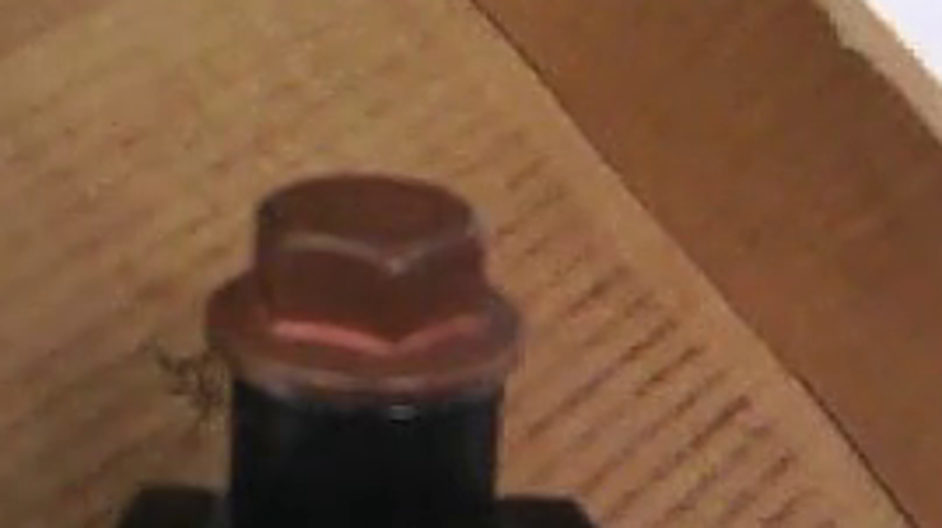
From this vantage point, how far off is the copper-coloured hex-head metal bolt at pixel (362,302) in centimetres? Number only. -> 10.4
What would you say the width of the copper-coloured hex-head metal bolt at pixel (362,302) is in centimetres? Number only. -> 1.7
